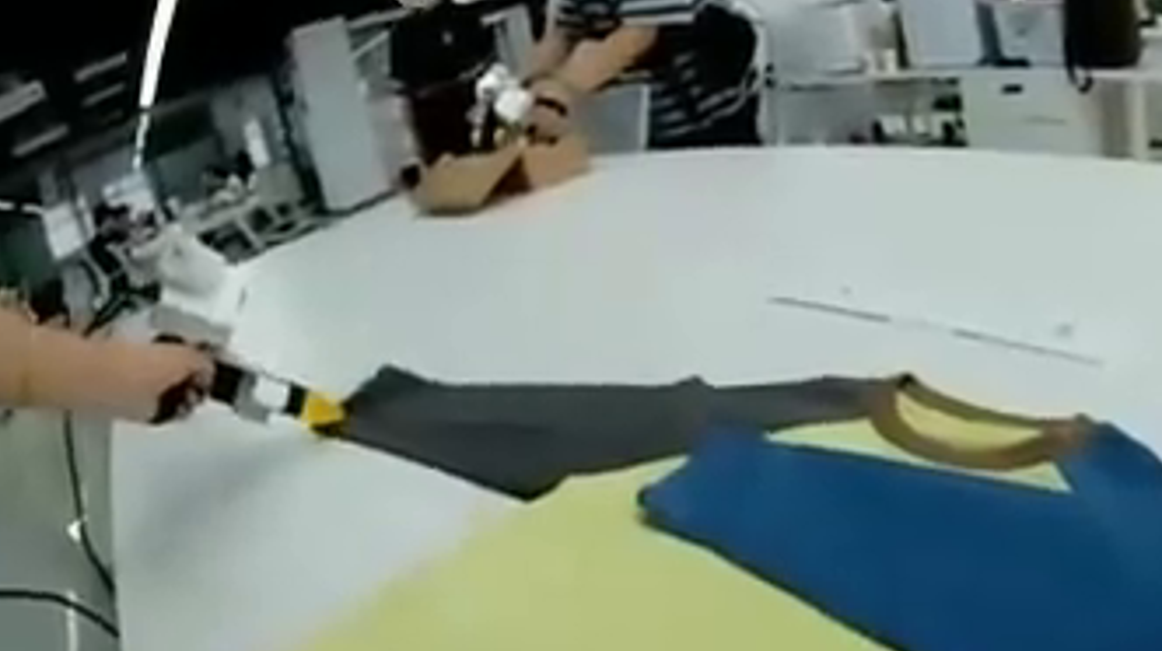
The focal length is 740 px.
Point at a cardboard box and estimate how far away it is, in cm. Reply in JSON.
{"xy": [467, 180], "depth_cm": 141.7}
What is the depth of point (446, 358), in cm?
68.8
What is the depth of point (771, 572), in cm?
31.0
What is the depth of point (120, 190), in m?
4.645
